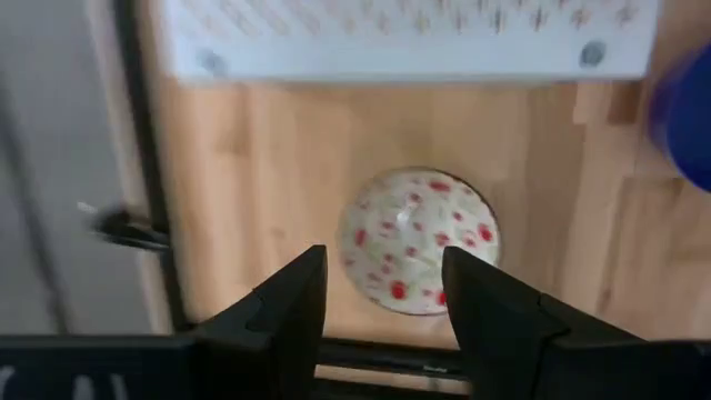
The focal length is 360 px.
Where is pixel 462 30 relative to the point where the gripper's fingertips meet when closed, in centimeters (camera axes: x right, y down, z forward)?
(3.4, -9.2, 4.1)

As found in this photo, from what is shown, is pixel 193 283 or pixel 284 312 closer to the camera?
pixel 284 312

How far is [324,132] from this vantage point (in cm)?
31.4

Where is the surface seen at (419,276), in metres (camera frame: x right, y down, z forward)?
(0.054, 0.064, 0.319)

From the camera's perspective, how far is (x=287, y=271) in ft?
0.277

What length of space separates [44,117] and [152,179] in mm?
1283

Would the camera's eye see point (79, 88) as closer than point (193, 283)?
No

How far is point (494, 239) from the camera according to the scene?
30.5 cm

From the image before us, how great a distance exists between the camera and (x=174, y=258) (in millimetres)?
371

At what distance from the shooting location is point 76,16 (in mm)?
1113

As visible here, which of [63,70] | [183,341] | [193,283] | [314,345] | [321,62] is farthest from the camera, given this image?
[63,70]

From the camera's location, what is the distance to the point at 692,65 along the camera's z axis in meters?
0.224

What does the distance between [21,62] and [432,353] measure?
5.163 feet

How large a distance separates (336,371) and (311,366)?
1.041ft

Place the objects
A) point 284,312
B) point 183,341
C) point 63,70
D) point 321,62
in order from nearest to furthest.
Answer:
1. point 183,341
2. point 284,312
3. point 321,62
4. point 63,70

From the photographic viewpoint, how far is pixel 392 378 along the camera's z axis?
36.6 centimetres

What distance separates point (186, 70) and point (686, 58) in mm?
324

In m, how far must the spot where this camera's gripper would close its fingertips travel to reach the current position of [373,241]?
0.208

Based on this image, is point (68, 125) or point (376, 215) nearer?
point (376, 215)

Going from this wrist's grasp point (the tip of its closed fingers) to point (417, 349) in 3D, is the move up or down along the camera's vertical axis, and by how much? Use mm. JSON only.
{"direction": "down", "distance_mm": 127}

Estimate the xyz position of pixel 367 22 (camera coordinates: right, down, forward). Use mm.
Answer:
(4, -79, 157)

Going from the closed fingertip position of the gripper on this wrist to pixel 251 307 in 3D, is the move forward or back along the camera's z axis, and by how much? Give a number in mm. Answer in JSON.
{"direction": "back", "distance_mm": 43}

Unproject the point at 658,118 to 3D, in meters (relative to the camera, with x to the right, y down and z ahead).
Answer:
(0.206, -0.059, 0.245)

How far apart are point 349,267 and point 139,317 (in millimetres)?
1451

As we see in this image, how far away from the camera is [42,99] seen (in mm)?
1210

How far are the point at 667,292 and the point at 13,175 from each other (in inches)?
74.02

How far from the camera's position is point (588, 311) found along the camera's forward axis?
0.321 m
